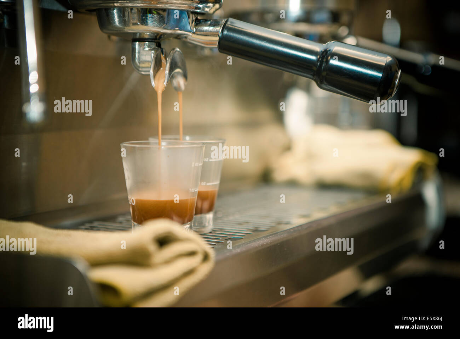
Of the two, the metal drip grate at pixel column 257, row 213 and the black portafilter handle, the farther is the metal drip grate.
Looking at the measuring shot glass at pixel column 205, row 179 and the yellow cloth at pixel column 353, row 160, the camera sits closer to the measuring shot glass.
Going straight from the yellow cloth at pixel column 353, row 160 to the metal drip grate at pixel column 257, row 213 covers 0.169 m.
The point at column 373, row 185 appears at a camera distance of 0.715 m.
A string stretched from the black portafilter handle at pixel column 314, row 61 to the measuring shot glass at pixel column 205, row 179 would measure 0.134 m.
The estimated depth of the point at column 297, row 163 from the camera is 0.793 m.
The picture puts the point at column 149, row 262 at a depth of 0.421 m.
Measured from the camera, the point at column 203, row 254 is 0.449 m away.
